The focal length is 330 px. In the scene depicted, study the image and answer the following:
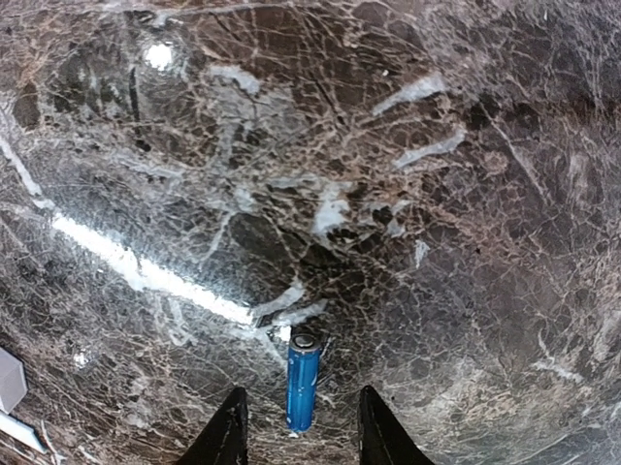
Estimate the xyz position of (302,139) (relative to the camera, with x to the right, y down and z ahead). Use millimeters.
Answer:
(0, -26, 88)

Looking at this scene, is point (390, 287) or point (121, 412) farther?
point (121, 412)

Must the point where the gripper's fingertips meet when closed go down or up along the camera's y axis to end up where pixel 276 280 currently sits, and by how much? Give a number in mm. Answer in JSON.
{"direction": "up", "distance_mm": 37}

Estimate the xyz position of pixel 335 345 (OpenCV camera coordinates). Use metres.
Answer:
(0.012, 0.039, 0.109)

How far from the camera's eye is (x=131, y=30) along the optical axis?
3.08 inches

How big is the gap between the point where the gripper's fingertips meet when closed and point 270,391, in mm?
29

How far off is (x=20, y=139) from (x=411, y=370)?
171 millimetres

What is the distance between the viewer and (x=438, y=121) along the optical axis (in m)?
0.09

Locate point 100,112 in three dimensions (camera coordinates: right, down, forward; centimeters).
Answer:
(-6.3, -3.8, 8.7)

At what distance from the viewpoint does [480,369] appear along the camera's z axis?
112mm

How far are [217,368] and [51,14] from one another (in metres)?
0.14

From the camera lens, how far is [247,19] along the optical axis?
0.255 feet

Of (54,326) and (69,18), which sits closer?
(69,18)

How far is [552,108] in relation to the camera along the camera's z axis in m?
0.08

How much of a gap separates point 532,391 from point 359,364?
9.2cm

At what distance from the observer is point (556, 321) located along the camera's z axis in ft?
0.34

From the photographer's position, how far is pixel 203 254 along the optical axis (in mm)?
100

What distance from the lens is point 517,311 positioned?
0.340 feet

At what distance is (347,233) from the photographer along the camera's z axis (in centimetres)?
9.6

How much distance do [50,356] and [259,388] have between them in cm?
10.5

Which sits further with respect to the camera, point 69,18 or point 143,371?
point 143,371

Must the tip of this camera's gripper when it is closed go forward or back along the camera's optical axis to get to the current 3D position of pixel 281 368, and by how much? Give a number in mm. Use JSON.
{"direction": "forward", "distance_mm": 20}

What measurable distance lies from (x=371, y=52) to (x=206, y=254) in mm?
76

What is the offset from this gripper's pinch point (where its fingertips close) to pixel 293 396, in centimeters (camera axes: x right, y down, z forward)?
(-0.3, 0.5, 1.3)

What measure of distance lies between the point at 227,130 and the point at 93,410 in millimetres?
155
